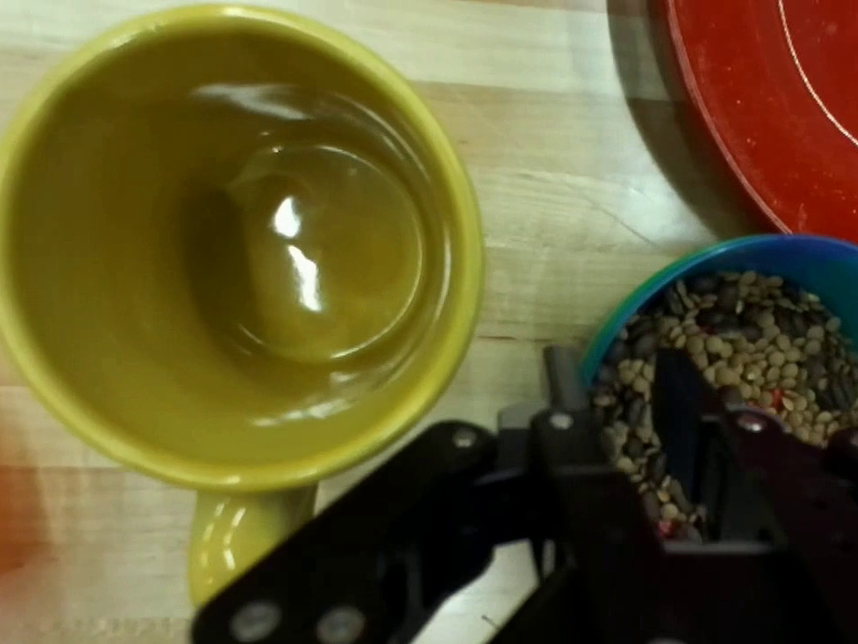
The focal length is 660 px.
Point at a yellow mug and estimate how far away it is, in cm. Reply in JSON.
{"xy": [234, 269], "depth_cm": 20.7}
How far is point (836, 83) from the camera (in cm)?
22.7
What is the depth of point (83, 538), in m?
0.218
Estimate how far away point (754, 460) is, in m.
0.114
